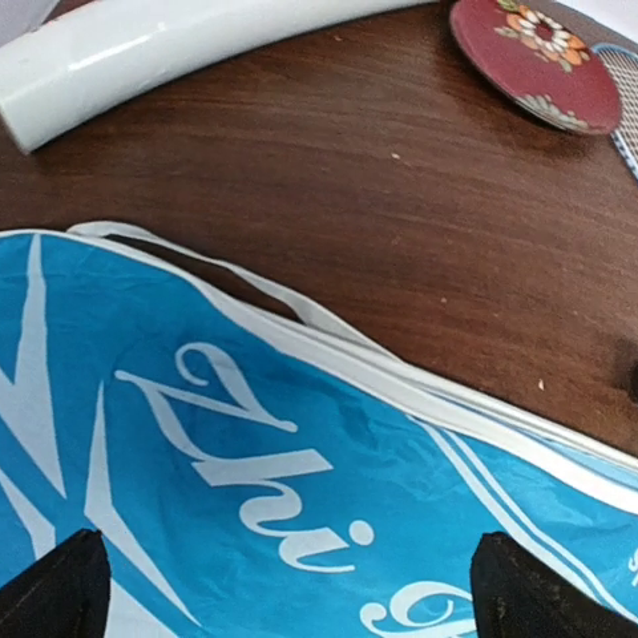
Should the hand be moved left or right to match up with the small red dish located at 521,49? right
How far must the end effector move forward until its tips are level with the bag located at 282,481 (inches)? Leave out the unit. 2.8
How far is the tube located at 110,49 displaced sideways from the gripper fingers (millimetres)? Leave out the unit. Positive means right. -100
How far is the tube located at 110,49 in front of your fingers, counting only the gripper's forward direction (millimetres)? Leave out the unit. 184
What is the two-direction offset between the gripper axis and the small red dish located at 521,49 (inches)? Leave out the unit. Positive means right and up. [7.3, 7.1]
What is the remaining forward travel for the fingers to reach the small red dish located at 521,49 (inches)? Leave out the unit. 11.3
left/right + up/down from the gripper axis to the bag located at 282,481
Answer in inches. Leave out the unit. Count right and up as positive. [-0.1, -1.6]
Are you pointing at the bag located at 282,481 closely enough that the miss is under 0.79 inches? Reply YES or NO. NO
